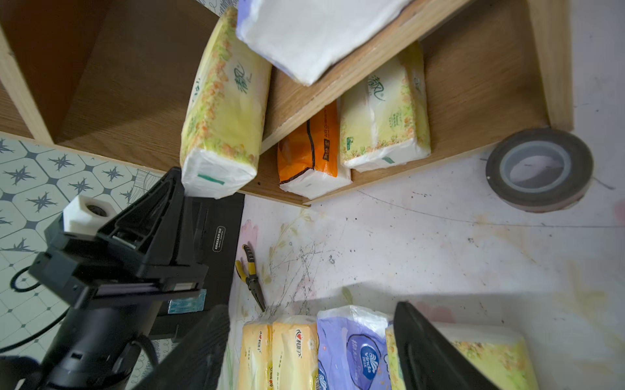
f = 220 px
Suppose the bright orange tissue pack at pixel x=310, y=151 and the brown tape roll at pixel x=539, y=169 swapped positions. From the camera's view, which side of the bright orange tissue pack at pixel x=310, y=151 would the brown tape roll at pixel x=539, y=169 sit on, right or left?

left

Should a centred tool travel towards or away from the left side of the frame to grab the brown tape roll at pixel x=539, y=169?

away from

